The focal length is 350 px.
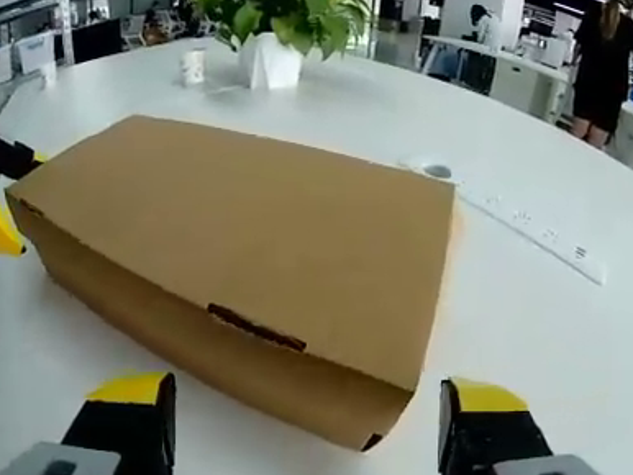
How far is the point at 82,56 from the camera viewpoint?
1.91 m

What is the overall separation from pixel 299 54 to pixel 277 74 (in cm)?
6.6

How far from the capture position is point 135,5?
4.68 meters

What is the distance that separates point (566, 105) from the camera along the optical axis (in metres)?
2.09

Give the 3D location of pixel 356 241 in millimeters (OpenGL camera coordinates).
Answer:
(17, -2, -150)

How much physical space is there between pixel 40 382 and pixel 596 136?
2963 mm

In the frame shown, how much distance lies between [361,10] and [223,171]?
2.001ft

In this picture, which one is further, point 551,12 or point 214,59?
point 551,12

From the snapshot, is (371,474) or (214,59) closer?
(371,474)

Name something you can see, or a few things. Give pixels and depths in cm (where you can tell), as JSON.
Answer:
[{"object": "white power strip", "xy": [540, 230], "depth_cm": 34.8}, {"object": "round disc", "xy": [435, 171]}, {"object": "potted plant", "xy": [269, 9], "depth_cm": 55.0}, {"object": "box", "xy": [259, 230], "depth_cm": 15.4}, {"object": "small cup", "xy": [192, 66], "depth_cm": 70.5}]

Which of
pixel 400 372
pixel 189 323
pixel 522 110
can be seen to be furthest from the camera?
pixel 522 110

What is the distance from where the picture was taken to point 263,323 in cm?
12.2

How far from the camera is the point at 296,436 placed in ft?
0.56

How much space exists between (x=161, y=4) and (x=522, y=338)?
23.389 ft

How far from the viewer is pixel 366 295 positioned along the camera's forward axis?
0.427ft

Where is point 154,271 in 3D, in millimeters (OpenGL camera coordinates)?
(-69, -15, -138)

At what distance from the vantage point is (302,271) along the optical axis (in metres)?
0.14

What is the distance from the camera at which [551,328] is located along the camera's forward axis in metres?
0.24
